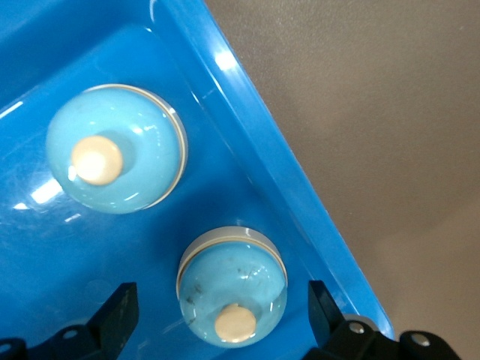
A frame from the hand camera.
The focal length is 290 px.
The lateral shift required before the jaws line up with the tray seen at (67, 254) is 9 cm left.
